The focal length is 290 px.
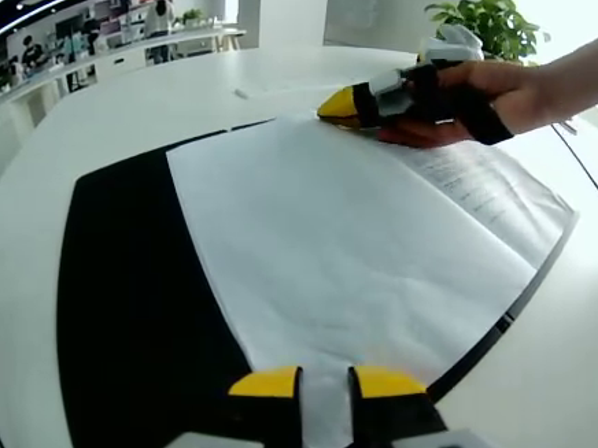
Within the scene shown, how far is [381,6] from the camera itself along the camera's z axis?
2.342 m

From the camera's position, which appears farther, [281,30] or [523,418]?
[281,30]

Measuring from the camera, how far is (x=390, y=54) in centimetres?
101.0

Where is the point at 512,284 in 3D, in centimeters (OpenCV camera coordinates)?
(13.9, 3.9, 14.9)

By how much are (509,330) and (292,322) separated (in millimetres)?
131

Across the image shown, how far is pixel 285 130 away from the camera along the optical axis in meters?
0.300

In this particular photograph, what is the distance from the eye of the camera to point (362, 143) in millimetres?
276

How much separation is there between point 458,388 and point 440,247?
0.308 feet

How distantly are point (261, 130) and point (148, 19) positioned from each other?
444.7 centimetres

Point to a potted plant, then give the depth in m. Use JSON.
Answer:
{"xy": [486, 21], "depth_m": 0.542}

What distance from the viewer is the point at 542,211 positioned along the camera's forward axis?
0.674ft

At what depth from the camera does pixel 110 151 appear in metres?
0.292

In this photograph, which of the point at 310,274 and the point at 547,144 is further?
the point at 547,144

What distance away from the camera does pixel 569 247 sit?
187 millimetres

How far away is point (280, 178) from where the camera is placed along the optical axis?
0.769 ft

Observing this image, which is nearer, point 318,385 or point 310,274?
point 318,385

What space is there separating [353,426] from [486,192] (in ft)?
0.737

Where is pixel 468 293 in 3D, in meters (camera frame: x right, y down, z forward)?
(0.100, 0.041, 0.147)
